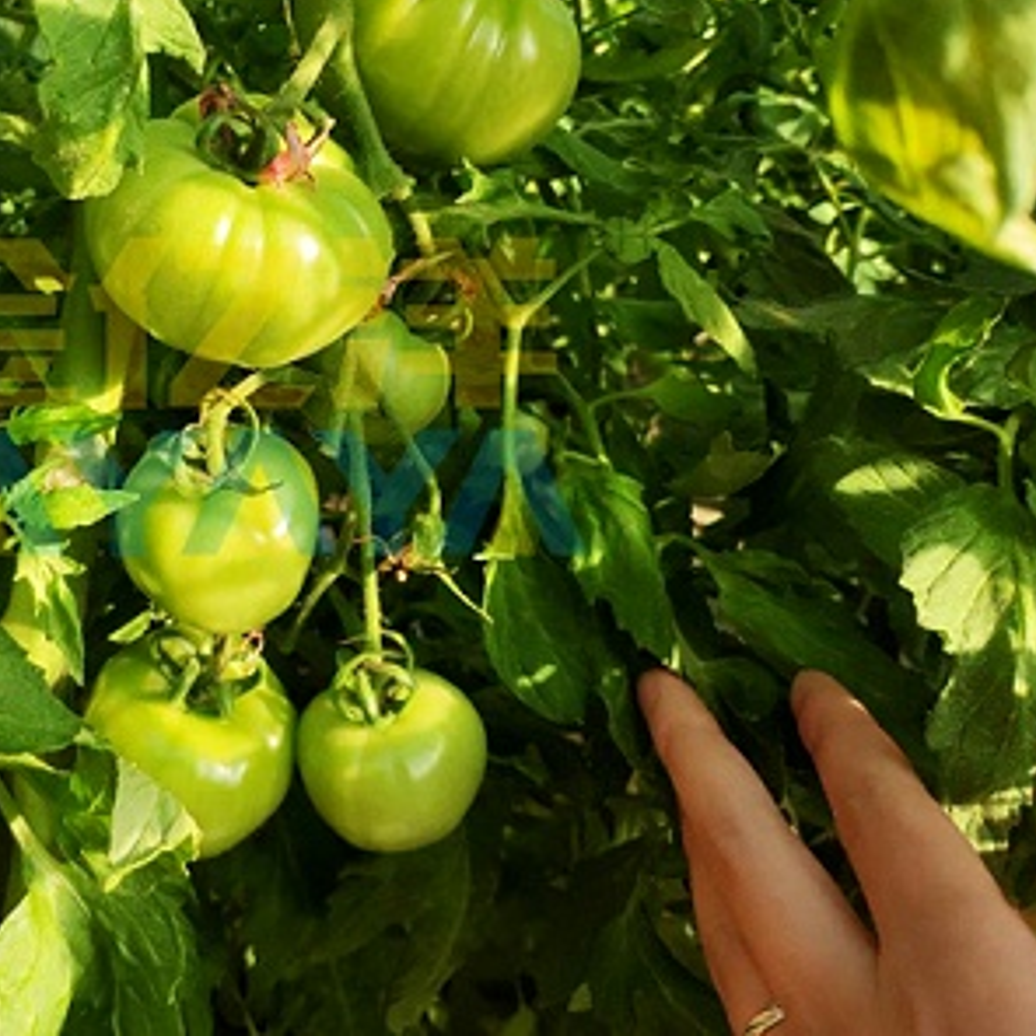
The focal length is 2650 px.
Prompt: Estimate the physical length of the green tomato @ (239, 250) from the picture. (Unit: metres)
Response: 0.072 metres

Prompt: Tell me how far it is between the unripe tomato cluster @ (383, 379) and the green tomato @ (239, 250). (Unit: metres)
Response: 0.090 metres

